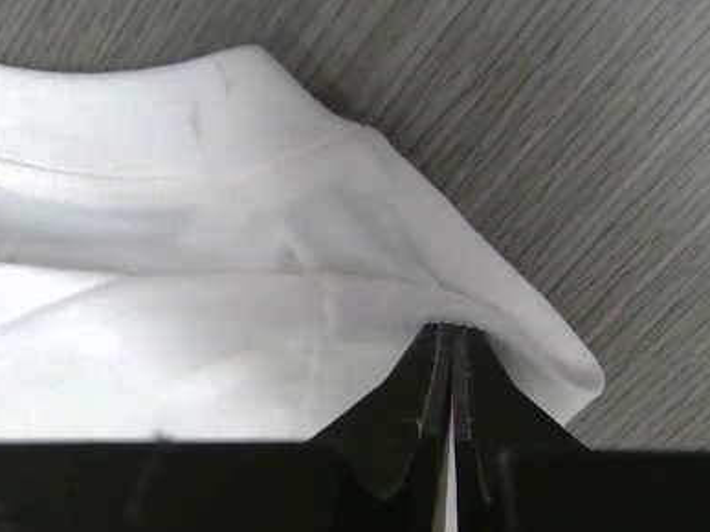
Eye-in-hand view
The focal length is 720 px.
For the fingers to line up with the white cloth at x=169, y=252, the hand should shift 0.062 m left.
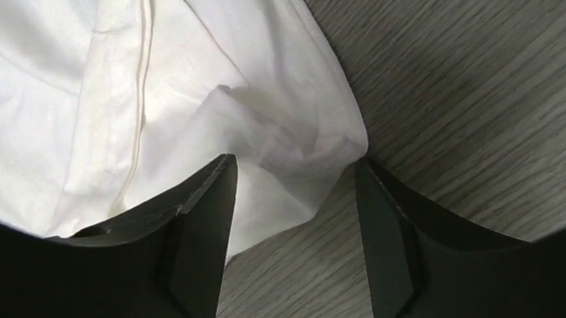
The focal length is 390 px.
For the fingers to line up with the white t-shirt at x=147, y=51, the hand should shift 0.071 m left.
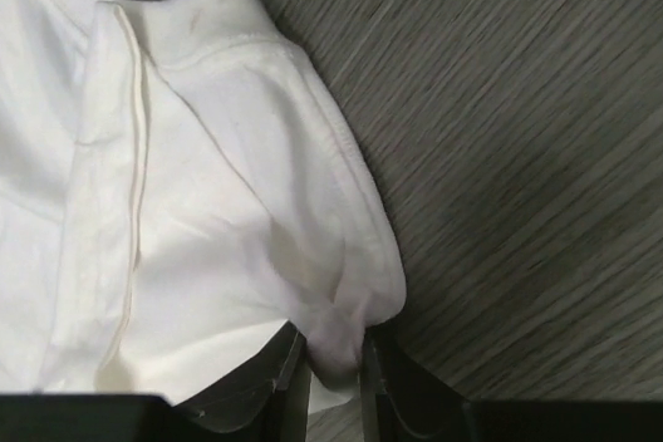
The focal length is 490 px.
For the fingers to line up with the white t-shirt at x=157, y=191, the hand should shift 0.072 m left.
